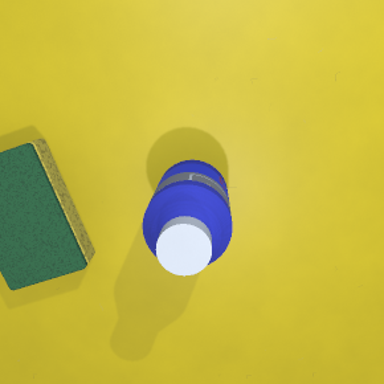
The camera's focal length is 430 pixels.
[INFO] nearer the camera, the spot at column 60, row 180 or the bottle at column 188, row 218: the bottle at column 188, row 218
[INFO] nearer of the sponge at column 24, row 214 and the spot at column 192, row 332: the sponge at column 24, row 214
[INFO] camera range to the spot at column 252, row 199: 33.4 centimeters
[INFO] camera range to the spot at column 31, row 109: 32.5 centimeters
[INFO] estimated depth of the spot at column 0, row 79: 32.0 centimeters
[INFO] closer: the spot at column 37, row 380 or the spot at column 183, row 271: the spot at column 183, row 271
